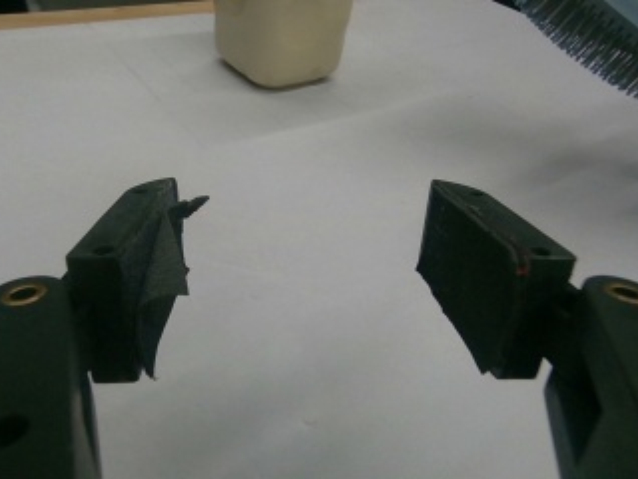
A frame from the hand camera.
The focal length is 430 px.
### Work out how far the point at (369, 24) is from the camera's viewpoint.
470 mm

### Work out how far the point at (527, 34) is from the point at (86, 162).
513 mm

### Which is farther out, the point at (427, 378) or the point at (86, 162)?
the point at (86, 162)

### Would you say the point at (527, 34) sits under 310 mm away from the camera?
no

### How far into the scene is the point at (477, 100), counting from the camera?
365 mm

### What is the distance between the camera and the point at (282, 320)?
170 mm

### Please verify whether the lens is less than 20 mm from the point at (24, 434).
no

